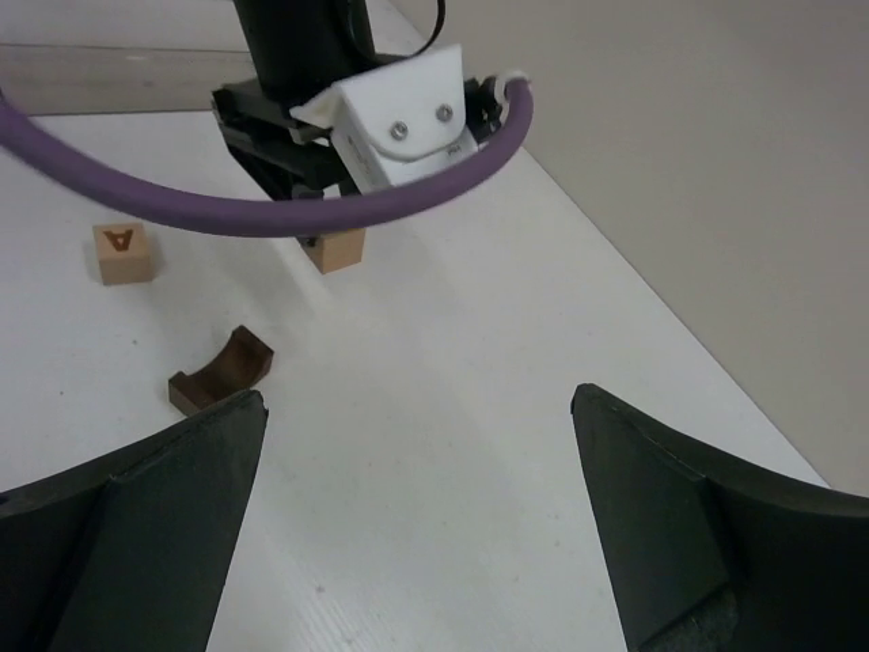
Judged from the camera's view, is the sentence 'the tan block at [333, 251] is not on the gripper's right' true or false?
true
With the origin at the tan block at [333, 251] and x increasing to the right in the image, is the tan cube at [122, 243]'s x coordinate positive or negative?
negative
Gust hitting the tan cube at [122, 243] on its centre-facing side: would it move right or left in the photo?
left
